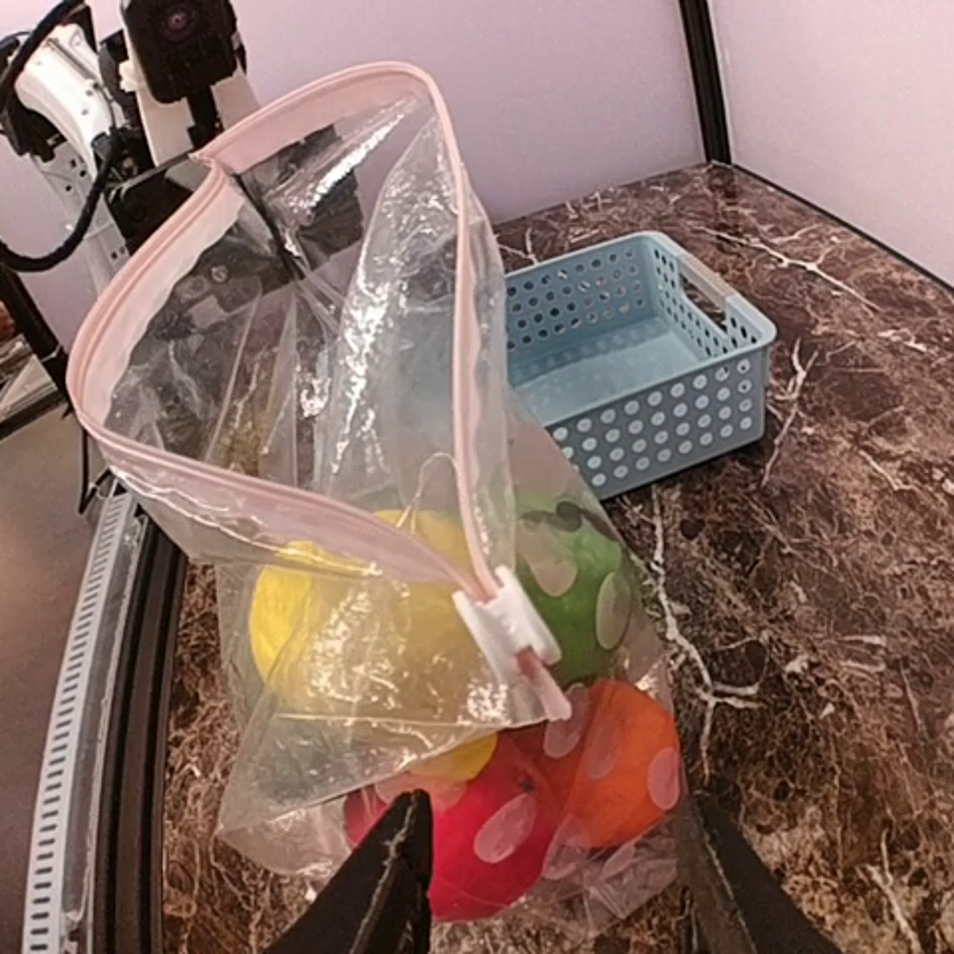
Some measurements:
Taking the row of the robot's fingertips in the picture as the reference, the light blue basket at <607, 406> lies above it.
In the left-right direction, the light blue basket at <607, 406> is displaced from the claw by 0.030 m to the right.
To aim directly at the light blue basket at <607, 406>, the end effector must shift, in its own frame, down.
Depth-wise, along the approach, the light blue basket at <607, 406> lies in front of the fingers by 0.303 m.
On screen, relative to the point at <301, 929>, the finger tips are higher.
